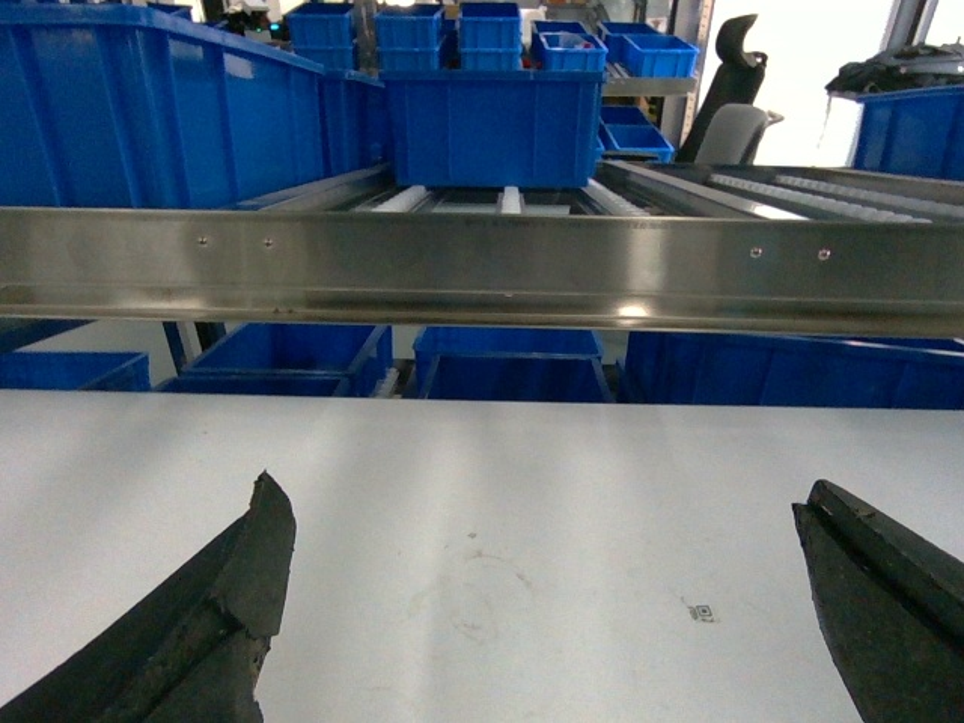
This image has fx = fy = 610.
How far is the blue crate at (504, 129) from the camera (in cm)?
93.0
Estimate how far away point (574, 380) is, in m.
1.240
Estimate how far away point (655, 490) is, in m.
0.489
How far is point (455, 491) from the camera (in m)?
0.486
